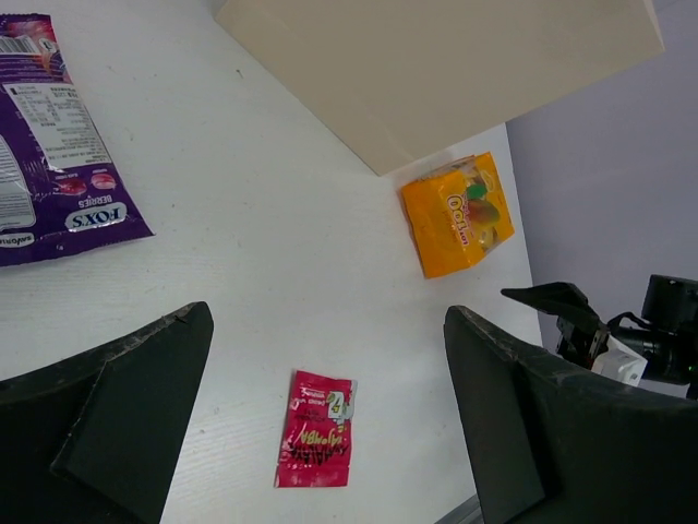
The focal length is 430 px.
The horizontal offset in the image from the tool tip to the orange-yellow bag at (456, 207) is 15.4 centimeters right.
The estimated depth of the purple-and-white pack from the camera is 29.1 centimeters.
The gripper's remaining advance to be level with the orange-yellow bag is 33.2 centimeters.
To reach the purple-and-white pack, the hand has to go left.
